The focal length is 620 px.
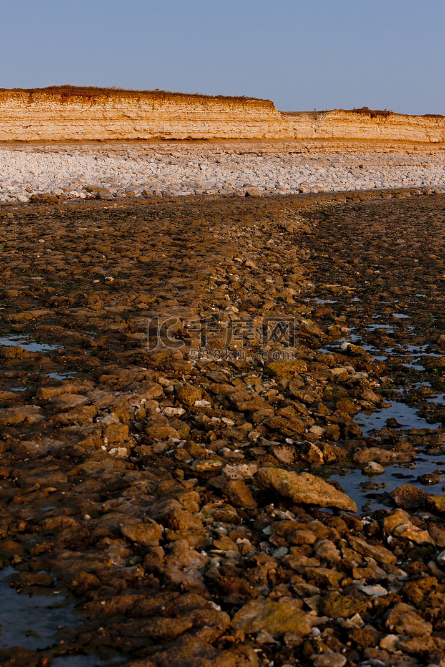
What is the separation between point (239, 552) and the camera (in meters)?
3.42

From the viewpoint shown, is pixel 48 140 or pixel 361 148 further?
pixel 361 148

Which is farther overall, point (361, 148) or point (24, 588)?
point (361, 148)

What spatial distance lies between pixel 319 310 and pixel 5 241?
670 cm

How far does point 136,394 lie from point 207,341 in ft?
5.67

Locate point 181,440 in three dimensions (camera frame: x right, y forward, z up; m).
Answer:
(-0.31, 4.71, -0.81)

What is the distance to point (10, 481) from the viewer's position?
3.93 metres

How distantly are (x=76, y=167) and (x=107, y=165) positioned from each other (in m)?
1.44

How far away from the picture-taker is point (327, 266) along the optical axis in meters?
11.8

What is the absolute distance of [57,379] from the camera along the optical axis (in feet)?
18.1

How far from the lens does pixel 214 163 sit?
29.3m

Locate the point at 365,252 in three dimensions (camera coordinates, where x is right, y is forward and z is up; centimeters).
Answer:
(299, 1306, 170)

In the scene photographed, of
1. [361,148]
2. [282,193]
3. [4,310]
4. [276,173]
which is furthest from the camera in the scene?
[361,148]

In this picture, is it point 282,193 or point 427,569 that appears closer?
point 427,569

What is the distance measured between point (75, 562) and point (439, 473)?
2.69m

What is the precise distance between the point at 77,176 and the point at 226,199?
5.81m

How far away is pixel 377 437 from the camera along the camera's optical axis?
5077 mm

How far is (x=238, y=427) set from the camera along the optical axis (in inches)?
196

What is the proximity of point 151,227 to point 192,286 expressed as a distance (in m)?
5.63

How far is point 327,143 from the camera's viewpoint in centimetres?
3841

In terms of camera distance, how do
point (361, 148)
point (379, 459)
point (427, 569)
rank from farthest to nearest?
point (361, 148) > point (379, 459) > point (427, 569)

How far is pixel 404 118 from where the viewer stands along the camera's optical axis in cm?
4518

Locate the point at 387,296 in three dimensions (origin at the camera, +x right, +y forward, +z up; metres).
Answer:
(2.55, 9.61, 0.58)
